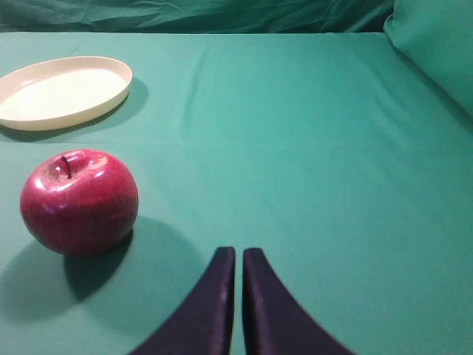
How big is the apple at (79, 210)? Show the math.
Real span ≈ 7.8 cm
Edge pixels: (79, 149), (79, 255)
Span in the image = 255 − 149 = 106 px
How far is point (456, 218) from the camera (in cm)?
30.8
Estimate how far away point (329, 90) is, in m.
0.49
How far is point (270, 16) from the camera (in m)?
0.69
